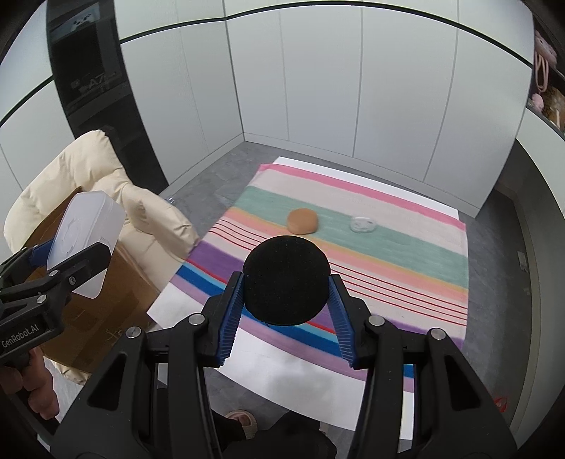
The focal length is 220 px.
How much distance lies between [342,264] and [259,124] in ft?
4.612

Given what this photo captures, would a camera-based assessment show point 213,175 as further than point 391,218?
Yes

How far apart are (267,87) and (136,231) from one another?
1202mm

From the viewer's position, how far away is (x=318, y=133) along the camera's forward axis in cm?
130.2

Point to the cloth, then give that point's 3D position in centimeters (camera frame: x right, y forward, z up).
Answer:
(353,253), at (13.4, 39.8, -6.0)

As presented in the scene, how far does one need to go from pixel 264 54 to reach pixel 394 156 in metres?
1.015

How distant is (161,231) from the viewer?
44.0 centimetres

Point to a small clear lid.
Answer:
[363,224]

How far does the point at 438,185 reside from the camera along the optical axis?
3.419 ft

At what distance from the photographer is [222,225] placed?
463mm

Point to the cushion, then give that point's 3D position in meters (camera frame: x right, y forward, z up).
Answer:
(106, 183), at (-0.537, 0.492, 0.118)

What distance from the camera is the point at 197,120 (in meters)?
1.236

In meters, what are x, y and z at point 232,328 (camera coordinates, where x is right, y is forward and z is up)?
(-0.022, 0.085, -0.047)

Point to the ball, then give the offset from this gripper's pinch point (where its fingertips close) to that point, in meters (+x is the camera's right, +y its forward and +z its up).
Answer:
(286, 281), offset (0.001, -0.015, 0.004)

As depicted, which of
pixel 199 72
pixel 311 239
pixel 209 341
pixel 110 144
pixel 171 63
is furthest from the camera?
pixel 199 72

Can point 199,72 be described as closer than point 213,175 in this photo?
Yes

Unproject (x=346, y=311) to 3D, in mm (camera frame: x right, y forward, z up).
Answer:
(26, 82, -37)

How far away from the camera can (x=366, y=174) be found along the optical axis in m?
1.292

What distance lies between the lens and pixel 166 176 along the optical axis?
1201 mm

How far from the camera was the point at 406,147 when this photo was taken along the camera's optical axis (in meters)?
1.025

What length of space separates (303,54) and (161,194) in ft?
3.943

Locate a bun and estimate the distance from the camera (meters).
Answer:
[302, 220], 0.442 meters
